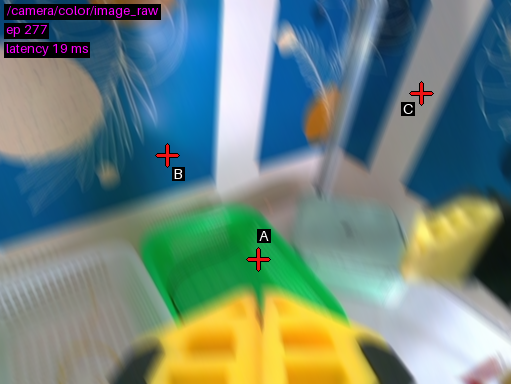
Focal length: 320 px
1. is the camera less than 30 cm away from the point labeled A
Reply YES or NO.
NO
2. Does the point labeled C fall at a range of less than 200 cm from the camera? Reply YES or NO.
YES
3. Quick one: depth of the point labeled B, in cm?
62.3 cm
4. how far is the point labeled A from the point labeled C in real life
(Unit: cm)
52.9 cm
